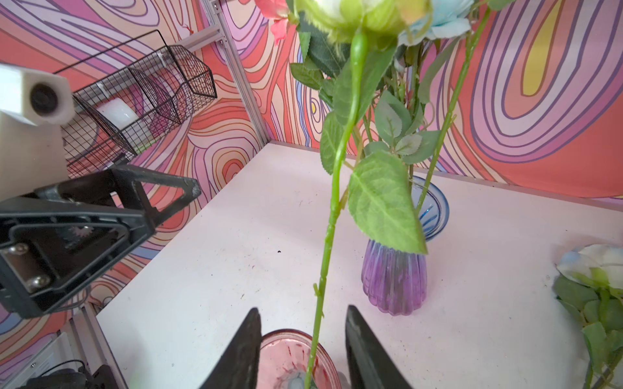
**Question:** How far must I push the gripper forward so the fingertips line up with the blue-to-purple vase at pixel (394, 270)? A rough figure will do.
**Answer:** 6in

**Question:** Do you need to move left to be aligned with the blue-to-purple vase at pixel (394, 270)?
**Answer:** Nope

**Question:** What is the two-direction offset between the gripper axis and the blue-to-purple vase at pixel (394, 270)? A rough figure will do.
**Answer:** 5in to the right, then 5in down

